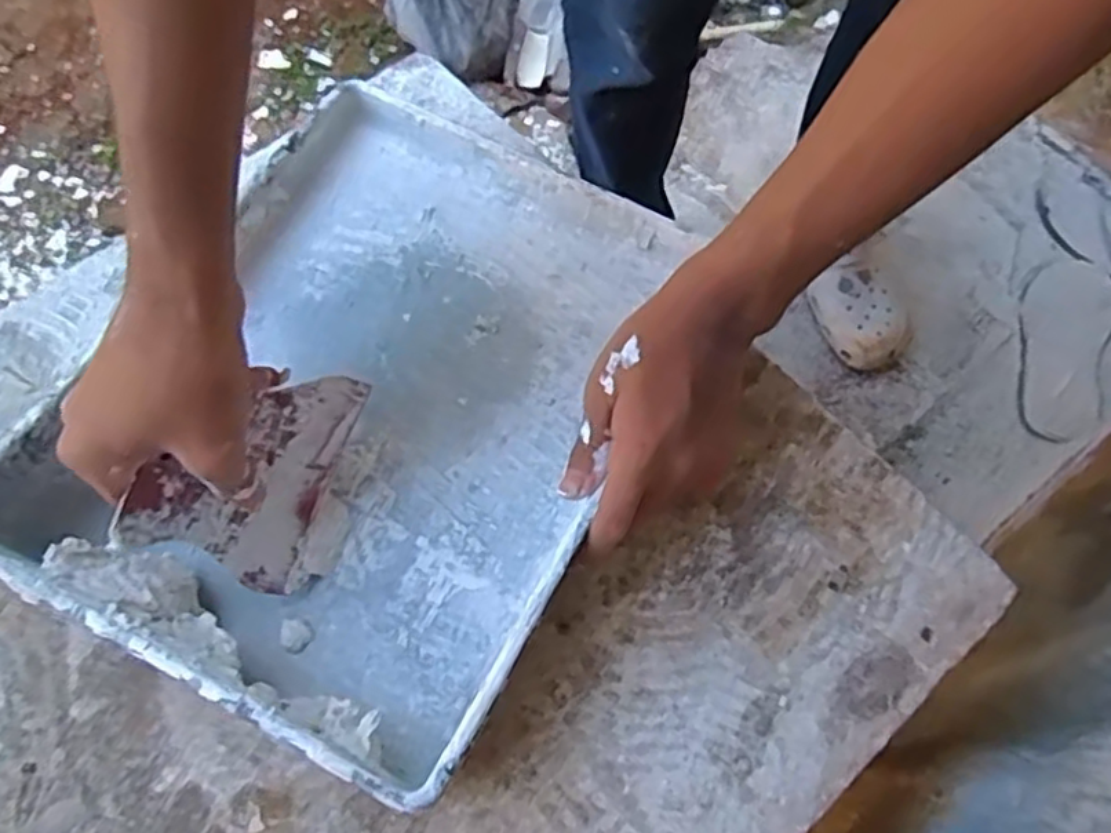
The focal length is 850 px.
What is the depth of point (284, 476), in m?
0.426
